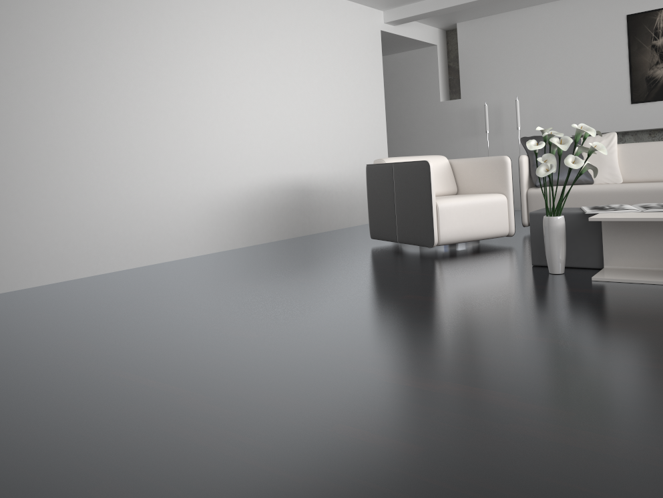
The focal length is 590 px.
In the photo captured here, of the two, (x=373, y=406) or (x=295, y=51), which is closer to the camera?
(x=373, y=406)

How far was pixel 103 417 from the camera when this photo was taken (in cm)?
166

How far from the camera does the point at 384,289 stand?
3.09m

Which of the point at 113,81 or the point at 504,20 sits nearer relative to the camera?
the point at 113,81

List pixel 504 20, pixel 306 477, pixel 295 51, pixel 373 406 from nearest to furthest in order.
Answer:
1. pixel 306 477
2. pixel 373 406
3. pixel 295 51
4. pixel 504 20

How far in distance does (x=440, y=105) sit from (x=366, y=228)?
9.15 ft

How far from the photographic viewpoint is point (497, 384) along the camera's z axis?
1715 millimetres

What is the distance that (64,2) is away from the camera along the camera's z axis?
3.83 metres

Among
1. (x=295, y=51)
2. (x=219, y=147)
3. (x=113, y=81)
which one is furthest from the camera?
(x=295, y=51)

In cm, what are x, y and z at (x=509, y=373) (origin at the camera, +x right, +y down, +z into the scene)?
(53, 36, 179)

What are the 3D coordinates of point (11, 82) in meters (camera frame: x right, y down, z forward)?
(-2.02, -1.04, 3.61)

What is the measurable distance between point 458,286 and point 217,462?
192 centimetres

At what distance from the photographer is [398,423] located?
1.50 metres

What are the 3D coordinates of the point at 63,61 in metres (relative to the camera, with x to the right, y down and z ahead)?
(-1.81, -1.26, 3.85)

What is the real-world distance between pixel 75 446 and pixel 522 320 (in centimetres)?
162

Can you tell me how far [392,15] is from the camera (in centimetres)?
672

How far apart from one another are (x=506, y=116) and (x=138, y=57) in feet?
15.9

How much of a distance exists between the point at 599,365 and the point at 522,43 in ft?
20.6

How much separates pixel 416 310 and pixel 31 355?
5.08 feet

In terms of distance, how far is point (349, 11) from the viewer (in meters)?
6.28

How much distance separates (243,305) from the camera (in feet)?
9.58

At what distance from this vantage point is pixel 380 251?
4473 millimetres

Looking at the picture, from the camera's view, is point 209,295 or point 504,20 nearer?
point 209,295
